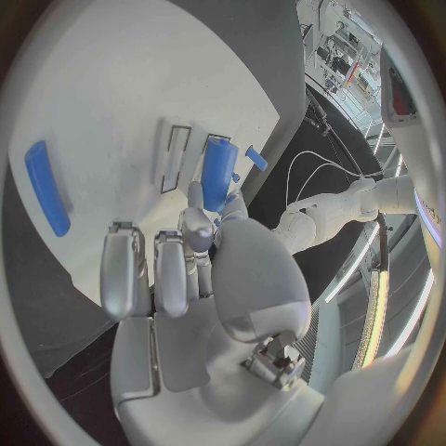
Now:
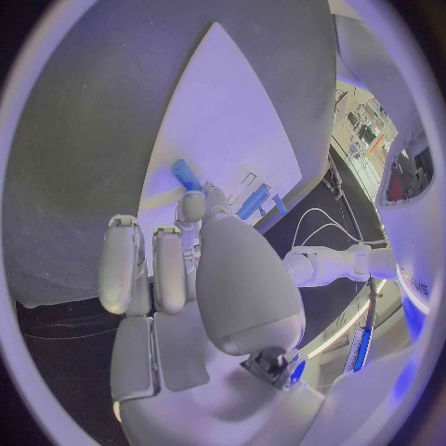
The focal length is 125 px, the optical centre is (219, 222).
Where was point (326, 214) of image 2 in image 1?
[317, 154]
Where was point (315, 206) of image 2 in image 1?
[303, 149]
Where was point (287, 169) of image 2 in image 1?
[253, 108]
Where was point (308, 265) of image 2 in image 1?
[308, 222]
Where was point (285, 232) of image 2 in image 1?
[276, 188]
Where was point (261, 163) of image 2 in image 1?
[197, 107]
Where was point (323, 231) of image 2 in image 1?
[318, 175]
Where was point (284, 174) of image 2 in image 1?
[251, 116]
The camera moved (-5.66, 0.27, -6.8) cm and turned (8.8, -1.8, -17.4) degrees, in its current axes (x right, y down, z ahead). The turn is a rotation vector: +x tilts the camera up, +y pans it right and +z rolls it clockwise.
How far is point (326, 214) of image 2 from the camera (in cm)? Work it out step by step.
In image 1: (317, 154)
Lens distortion: too large to triangulate
Depth by eye ≈ 59.2 cm
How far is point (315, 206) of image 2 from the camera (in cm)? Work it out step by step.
In image 1: (303, 149)
Lens distortion: too large to triangulate
Depth by eye ≈ 63.9 cm
